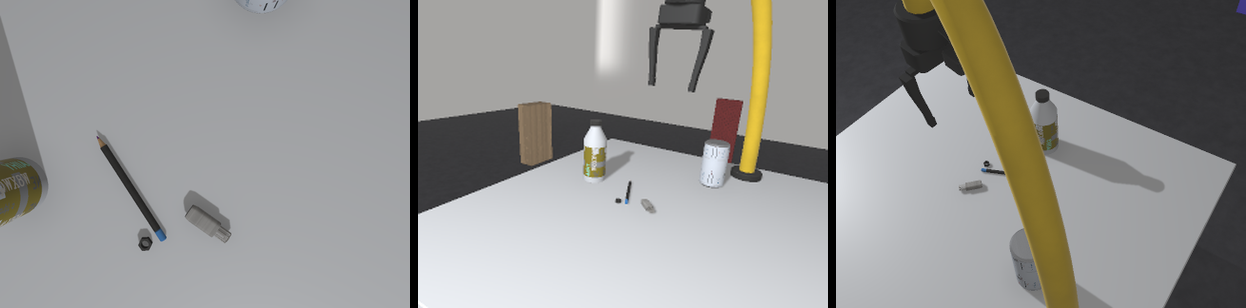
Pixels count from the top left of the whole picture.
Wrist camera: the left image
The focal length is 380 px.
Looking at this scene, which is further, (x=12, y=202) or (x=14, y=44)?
(x=14, y=44)

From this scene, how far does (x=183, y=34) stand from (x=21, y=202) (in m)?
0.226

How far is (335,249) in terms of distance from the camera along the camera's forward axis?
0.407 meters

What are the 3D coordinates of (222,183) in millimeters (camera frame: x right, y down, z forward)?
(18, 31, 404)

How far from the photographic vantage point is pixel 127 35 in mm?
393

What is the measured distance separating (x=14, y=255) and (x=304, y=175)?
0.324m

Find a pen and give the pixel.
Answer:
[132, 189]

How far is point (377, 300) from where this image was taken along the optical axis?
41.0 cm

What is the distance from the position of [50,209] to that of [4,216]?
0.081m

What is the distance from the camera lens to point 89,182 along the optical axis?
0.409 meters

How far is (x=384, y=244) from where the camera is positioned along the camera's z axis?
0.404 m

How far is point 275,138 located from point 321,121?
2.00 inches

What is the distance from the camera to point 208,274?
414 mm

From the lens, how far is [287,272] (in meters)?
0.411

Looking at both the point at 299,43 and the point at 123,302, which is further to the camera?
the point at 123,302

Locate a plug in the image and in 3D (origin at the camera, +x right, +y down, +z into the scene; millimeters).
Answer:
(207,224), at (2, 72, 396)

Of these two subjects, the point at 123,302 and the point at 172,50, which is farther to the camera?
the point at 123,302

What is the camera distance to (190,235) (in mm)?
411

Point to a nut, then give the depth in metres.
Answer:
(143, 246), 0.411 metres

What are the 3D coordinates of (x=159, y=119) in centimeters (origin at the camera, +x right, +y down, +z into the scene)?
(-4.8, -3.6, 40.0)
